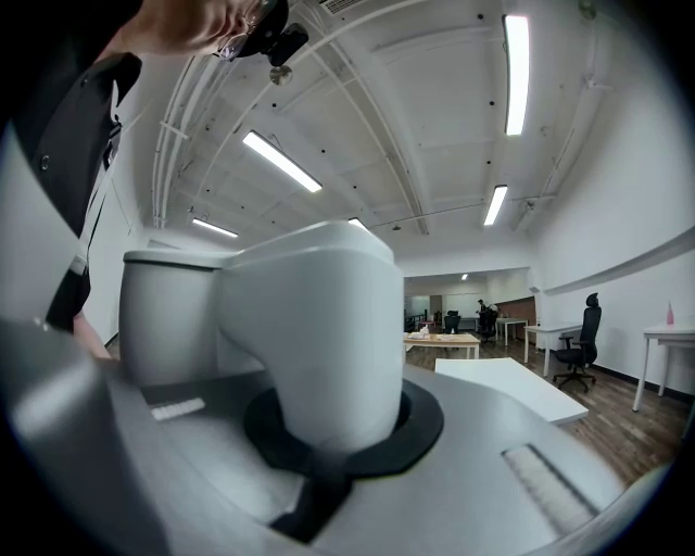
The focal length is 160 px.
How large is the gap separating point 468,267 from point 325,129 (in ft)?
13.460

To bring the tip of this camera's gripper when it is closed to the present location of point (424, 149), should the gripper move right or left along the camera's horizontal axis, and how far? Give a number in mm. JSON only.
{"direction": "right", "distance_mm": 1055}

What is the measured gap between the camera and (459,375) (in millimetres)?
707

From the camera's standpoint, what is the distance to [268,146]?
4.467 ft

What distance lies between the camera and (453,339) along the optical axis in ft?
6.023

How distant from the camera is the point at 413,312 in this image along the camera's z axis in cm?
571.0

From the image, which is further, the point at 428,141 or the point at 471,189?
the point at 471,189

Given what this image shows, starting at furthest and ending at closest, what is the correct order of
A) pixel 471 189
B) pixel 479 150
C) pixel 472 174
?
1. pixel 471 189
2. pixel 472 174
3. pixel 479 150

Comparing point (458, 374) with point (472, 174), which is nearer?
point (458, 374)

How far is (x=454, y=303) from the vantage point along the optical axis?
5026 millimetres

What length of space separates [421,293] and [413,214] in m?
3.161

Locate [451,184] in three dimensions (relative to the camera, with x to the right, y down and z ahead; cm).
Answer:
(180.0, -162.7, 247.6)

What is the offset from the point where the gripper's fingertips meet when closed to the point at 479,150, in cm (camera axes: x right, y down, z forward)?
(185.2, -183.9, 155.3)

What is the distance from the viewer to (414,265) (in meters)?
4.297

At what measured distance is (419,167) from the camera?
2.212 m

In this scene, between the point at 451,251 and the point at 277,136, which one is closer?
the point at 277,136

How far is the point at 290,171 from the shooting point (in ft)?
5.726

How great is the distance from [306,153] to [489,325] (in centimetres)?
608.1

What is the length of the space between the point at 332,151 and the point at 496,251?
418.3cm

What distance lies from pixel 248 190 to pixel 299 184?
127.5cm

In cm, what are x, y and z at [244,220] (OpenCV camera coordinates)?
(-319.1, -159.7, 429.5)

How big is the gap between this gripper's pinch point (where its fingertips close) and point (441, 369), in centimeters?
104.8

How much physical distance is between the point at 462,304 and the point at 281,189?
6182mm

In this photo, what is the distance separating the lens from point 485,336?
13.027 feet

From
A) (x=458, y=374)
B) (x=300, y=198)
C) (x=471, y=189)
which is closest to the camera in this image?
(x=458, y=374)

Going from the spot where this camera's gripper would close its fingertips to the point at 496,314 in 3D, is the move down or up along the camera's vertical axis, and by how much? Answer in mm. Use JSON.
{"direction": "down", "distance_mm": 1124}

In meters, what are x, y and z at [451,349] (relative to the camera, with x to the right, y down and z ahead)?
(2.906, 2.186, 4.109)
